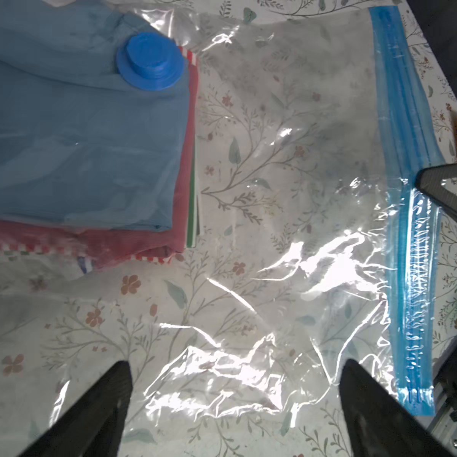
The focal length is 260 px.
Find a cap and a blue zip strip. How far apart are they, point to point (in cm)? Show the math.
Cap: at (149, 61), depth ≈ 19.8 cm
Blue zip strip: at (403, 108), depth ≈ 21.1 cm
Difference in the image plane ≈ 20.7 cm
Depth difference = 21.1 - 19.8 = 1.3 cm
Straight-line distance = sqrt(difference in the image plane^2 + depth difference^2) = sqrt(20.7^2 + 1.3^2) = 20.7 cm
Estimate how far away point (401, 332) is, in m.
0.210
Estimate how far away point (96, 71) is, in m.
0.196
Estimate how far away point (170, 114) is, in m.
0.218
